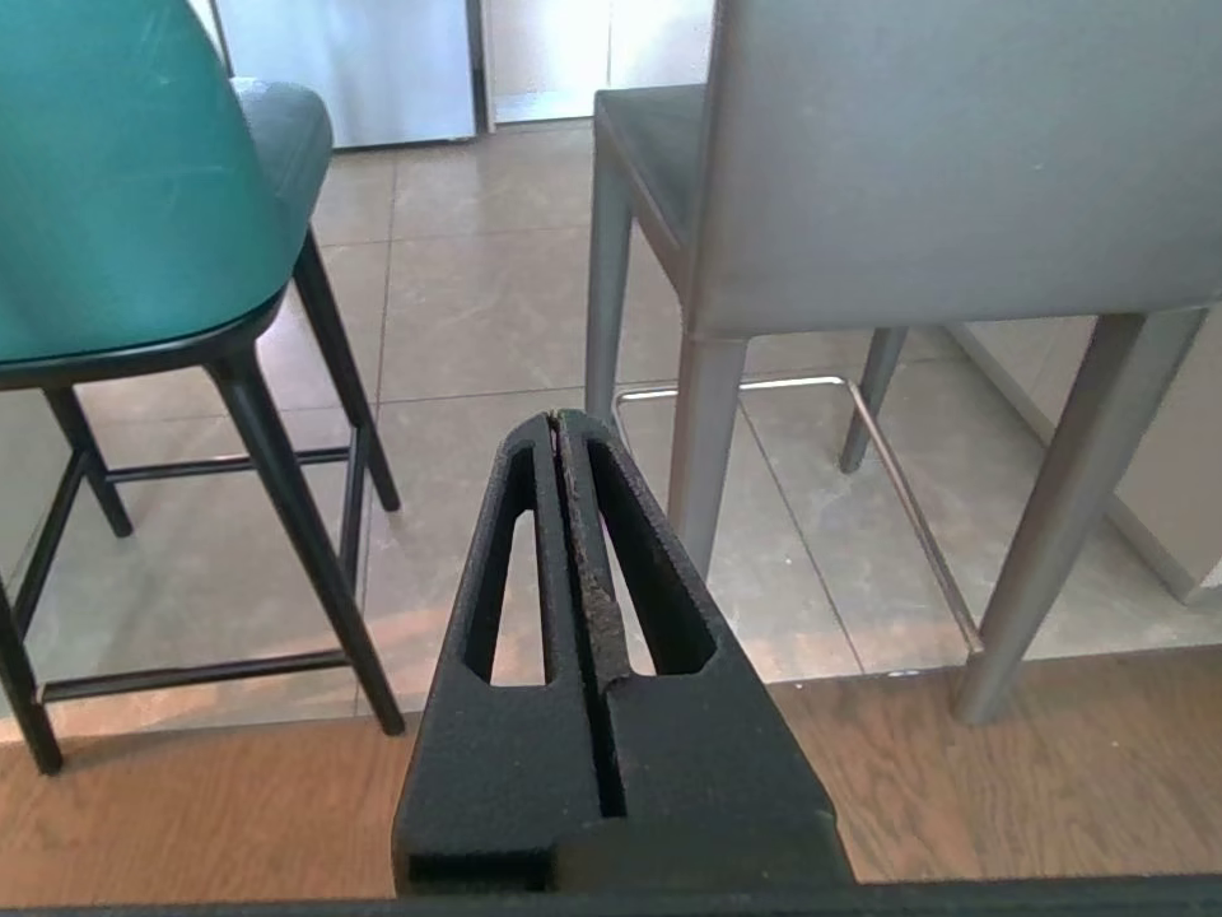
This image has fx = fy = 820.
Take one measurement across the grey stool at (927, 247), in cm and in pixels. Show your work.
Physical size ~ 54.3 cm
Edge pixels: (641, 89), (1169, 381)
Apparent size = sqrt((1169 - 641)**2 + (381 - 89)**2) = 603 px
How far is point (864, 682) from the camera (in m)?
0.986
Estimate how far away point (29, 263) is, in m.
0.516
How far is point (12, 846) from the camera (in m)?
0.887
